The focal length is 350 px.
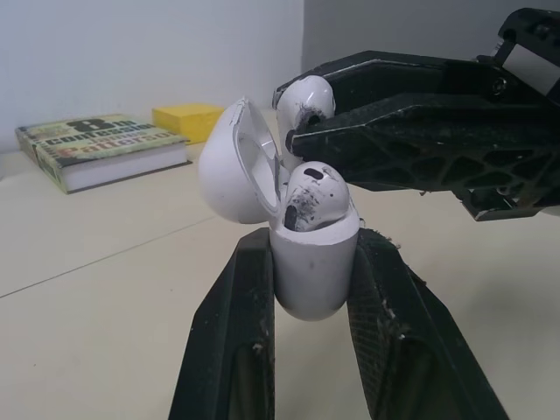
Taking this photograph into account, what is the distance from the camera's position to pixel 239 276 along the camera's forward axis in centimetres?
6.9

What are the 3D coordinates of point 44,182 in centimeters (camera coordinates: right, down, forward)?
(-28.6, -3.6, 40.5)

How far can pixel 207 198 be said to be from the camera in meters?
0.071

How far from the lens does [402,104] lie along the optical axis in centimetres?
8.2

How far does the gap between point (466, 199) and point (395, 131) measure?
0.203ft

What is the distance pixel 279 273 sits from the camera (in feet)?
0.259

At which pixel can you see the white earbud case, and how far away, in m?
[312,275], 0.074 m

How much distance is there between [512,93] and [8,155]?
2.004 feet

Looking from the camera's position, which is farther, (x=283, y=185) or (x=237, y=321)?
(x=283, y=185)

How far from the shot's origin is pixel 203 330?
0.202 feet

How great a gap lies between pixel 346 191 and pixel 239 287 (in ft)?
0.102

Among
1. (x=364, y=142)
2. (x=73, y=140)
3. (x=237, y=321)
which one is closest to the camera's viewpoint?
(x=237, y=321)

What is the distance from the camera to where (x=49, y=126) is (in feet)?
1.702

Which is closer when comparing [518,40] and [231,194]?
[231,194]

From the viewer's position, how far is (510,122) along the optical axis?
0.299 feet

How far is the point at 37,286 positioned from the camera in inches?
9.25

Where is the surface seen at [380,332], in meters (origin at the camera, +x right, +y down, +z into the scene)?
(0.018, 0.022, 0.063)

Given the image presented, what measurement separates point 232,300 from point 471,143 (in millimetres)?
70
